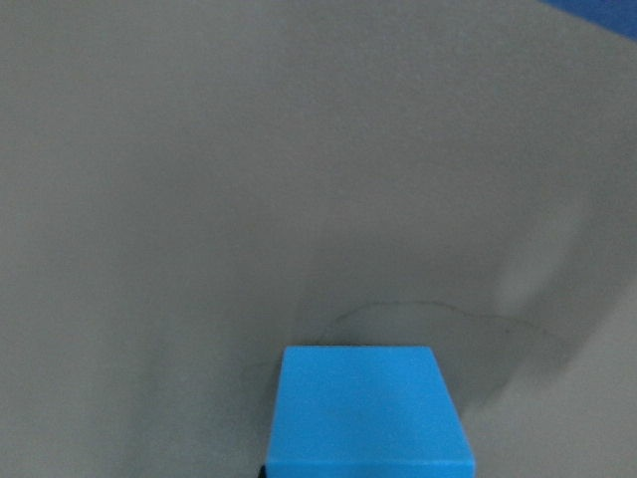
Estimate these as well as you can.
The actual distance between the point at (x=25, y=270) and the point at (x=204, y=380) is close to 2.8 inches.
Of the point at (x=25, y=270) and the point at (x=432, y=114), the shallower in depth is the point at (x=432, y=114).
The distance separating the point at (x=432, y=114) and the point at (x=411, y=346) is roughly 3.0 inches.
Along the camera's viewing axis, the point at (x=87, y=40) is 5.1 inches out.
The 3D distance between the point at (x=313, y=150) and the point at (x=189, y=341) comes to 3.0 inches.
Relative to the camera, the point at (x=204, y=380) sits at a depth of 6.4 inches.
